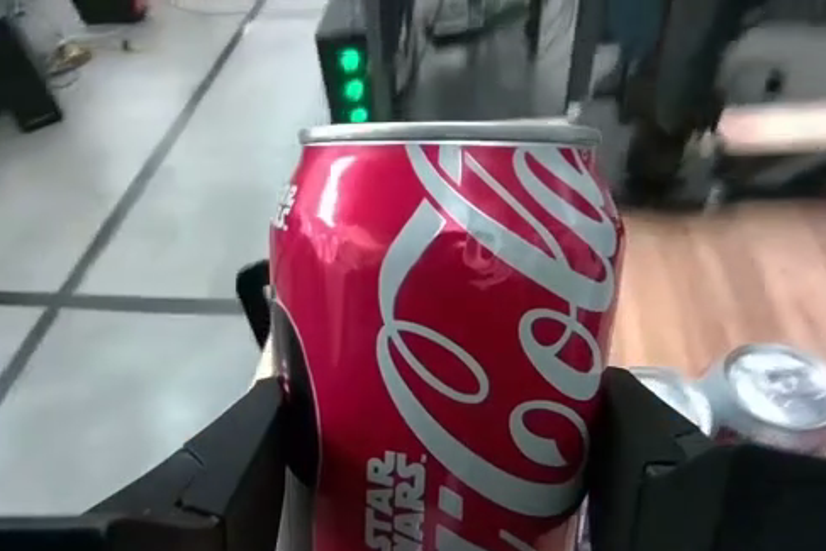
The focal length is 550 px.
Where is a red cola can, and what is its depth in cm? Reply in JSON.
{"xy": [450, 231], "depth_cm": 7.8}
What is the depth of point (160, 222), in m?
2.332
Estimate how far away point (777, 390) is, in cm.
28.3
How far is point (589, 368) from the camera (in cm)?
8.2
